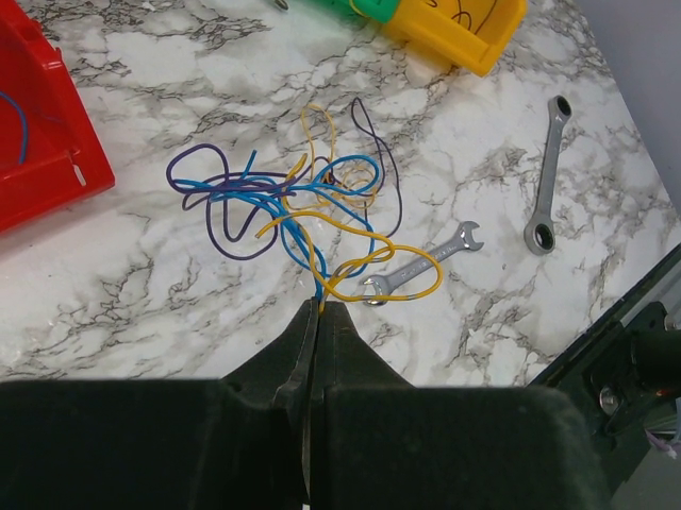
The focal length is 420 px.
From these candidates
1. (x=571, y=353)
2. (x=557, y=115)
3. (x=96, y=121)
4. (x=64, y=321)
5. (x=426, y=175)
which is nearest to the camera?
(x=64, y=321)

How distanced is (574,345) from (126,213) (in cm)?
43.2

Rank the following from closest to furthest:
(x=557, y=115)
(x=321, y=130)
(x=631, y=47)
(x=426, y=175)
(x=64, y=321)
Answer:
1. (x=64, y=321)
2. (x=321, y=130)
3. (x=426, y=175)
4. (x=557, y=115)
5. (x=631, y=47)

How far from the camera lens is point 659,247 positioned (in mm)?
574

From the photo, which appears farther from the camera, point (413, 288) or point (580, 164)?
point (580, 164)

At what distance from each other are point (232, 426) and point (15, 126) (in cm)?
27.8

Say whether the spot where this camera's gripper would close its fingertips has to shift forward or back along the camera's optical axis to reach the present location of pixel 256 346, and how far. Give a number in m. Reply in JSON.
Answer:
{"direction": "forward", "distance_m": 0.125}

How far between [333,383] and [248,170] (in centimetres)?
24.9

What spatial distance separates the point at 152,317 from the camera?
24.8cm

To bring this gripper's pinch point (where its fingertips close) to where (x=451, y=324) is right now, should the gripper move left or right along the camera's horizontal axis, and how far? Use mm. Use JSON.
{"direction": "right", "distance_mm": 100}

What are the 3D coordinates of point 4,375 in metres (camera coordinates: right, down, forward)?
(-0.171, 0.059, 0.209)

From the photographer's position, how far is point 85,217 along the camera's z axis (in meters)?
0.243

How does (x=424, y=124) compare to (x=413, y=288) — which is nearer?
(x=413, y=288)

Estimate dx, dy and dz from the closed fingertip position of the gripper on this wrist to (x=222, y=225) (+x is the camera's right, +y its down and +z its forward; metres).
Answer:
(-0.075, -0.042, 0.133)

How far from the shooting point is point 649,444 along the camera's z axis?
1.483 ft

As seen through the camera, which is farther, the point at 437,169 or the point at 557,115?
the point at 557,115

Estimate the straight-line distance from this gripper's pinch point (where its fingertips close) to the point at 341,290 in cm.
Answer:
16.6

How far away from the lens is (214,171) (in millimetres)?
288

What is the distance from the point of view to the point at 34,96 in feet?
0.693

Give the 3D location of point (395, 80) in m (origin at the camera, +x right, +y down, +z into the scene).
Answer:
(0.050, -0.172, 0.397)

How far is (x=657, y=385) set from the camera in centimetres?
44.0

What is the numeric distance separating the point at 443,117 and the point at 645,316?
1.162 feet

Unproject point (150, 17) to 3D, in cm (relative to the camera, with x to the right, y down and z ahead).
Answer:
(-13.6, -17.2, 29.1)

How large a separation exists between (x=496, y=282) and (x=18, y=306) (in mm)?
366

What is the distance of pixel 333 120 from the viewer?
349 millimetres

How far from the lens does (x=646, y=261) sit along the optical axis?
54.8 centimetres

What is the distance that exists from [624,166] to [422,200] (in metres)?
0.390
